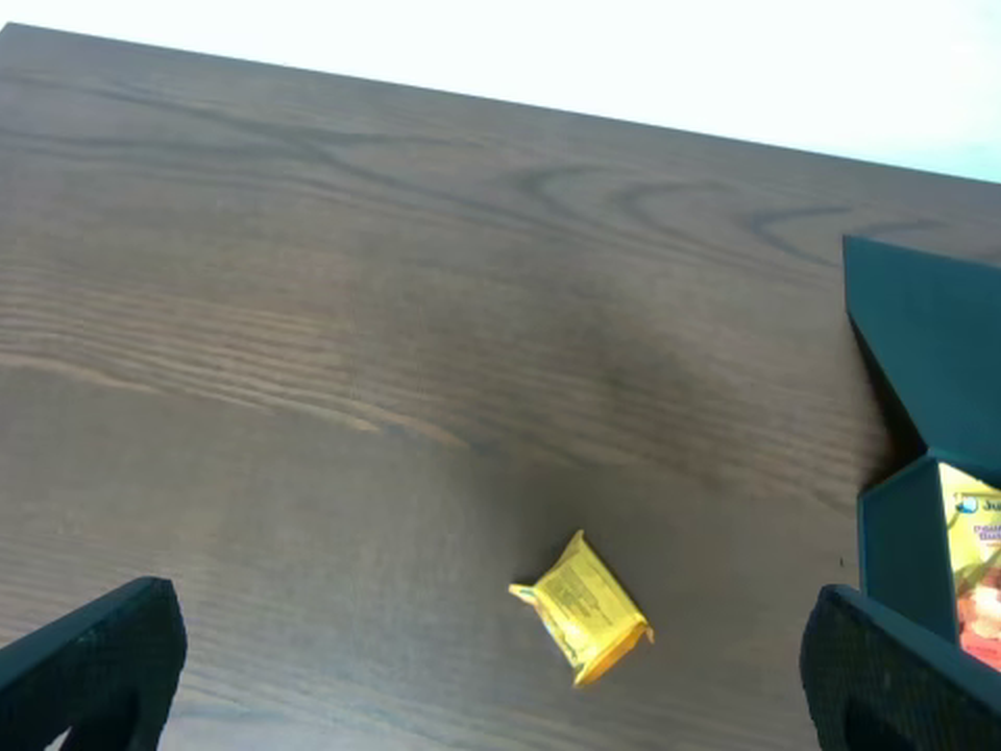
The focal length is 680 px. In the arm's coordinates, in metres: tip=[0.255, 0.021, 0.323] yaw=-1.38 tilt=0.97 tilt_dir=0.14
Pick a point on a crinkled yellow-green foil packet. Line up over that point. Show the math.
Crinkled yellow-green foil packet: pixel (593, 618)
Spot straight below the gripper: (441, 723)
Gap right in the picture ~ 0.085 m
Gap up in the picture ~ 0.055 m
Picture right, in the arm's axes = (cos(yaw), sin(yaw)) = (cos(-1.38), sin(-1.38)) = (0.190, -0.982)
Picture up, in the arm's axes = (-sin(yaw), cos(yaw)) = (0.982, 0.190)
Move = gap right * picture right + gap up * picture up = 0.085 * (0.190, -0.982) + 0.055 * (0.982, 0.190) = (0.070, -0.073) m
Goal = tip + move = (0.255, 0.021) + (0.070, -0.073) = (0.325, -0.052) m
Distance to move = sqrt(0.070**2 + (-0.073)**2) = 0.101 m
Lined up before moving (within 0.02 m)? 0.101 >= 0.02, so no
